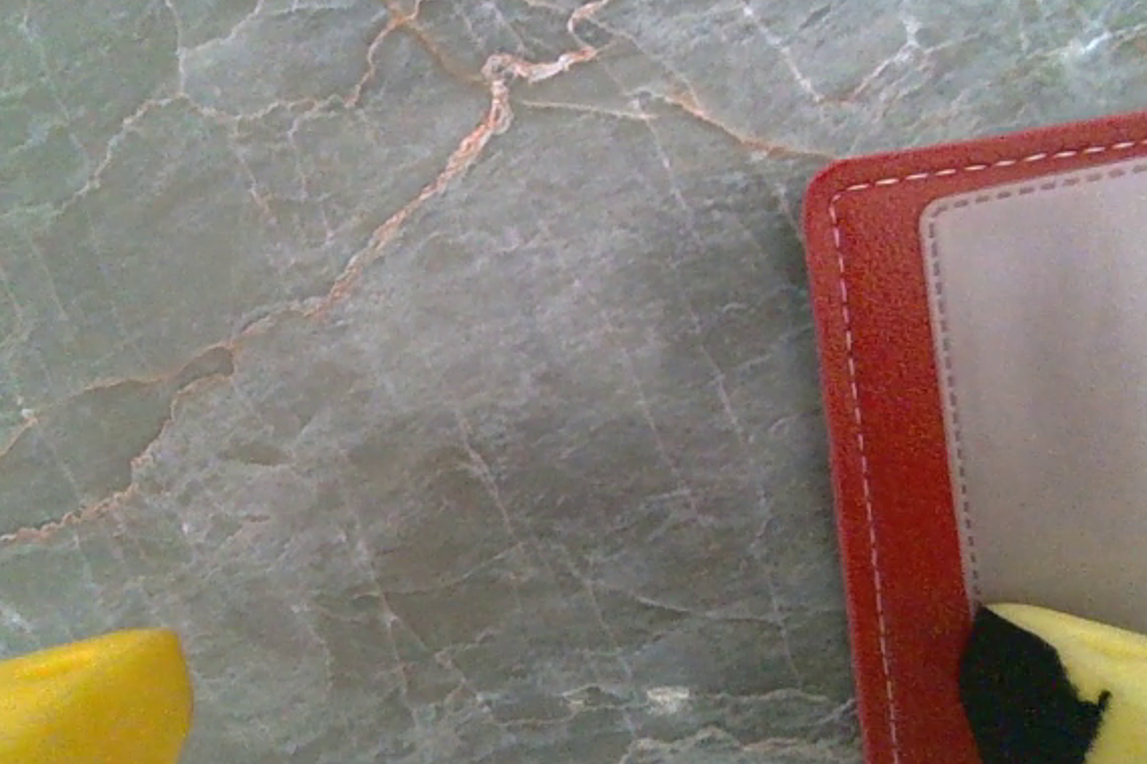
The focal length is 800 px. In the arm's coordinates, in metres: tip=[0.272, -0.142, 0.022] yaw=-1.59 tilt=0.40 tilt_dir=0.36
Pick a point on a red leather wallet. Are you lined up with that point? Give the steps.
Red leather wallet: at (986, 287)
Spot straight below the gripper: (589, 604)
Offset right in the image ≈ 0.047 m
Offset up in the image ≈ 0.042 m
Image right, in the arm's axes = (cos(yaw), sin(yaw)) = (cos(-1.59), sin(-1.59)) = (-0.019, -1.000)
Image up, in the arm's axes = (-sin(yaw), cos(yaw)) = (1.000, -0.019)
Move = offset right · image right + offset up · image up = 0.047 · (-0.019, -1.000) + 0.042 · (1.000, -0.019) = (0.041, -0.048) m
New position = tip + move = (0.272, -0.142) + (0.041, -0.048) = (0.313, -0.190) m
Distance to move = √(0.041² + (-0.048)²) = 0.063 m
Lined up (within 0.02 m)? 0.063 ≥ 0.02, so no
